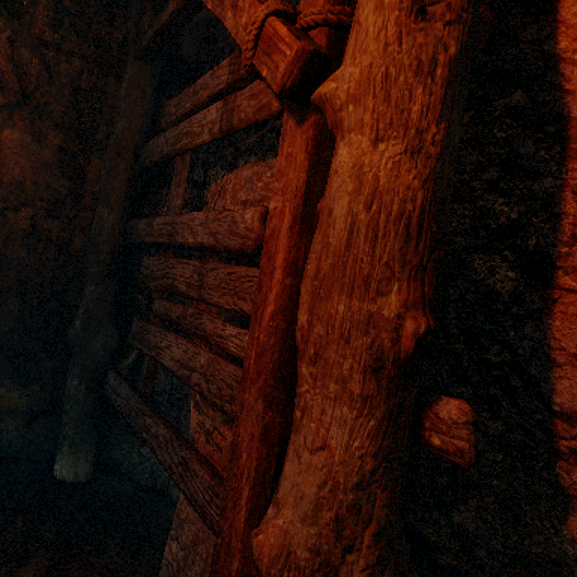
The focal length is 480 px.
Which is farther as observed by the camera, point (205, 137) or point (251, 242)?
point (205, 137)

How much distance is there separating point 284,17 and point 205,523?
2296mm

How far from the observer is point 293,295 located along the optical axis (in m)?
1.77

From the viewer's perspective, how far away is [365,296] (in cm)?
135

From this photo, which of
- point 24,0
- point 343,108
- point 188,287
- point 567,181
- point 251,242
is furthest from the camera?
point 24,0

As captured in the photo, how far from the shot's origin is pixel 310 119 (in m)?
1.74

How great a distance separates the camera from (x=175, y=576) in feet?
8.19

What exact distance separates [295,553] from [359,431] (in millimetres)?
370

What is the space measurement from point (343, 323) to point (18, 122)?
409 centimetres

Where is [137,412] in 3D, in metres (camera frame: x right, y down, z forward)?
(-1.09, 0.87, 3.38)

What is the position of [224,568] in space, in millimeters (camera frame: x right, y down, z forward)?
(-249, 1021, 1845)

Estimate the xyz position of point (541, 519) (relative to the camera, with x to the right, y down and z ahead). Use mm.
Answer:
(828, 764, 1852)

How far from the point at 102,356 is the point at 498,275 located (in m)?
3.46

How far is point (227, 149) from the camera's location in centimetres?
379

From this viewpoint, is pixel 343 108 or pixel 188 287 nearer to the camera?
pixel 343 108

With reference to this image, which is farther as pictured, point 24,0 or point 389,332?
point 24,0

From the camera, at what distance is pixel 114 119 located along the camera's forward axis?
4.49m

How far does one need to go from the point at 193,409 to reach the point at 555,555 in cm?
180

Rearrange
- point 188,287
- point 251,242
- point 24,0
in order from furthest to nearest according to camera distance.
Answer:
point 24,0
point 188,287
point 251,242

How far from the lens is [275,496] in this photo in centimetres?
147

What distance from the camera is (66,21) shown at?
4107 mm

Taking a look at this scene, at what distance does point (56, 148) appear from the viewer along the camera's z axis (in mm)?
4260

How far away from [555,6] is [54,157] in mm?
4053
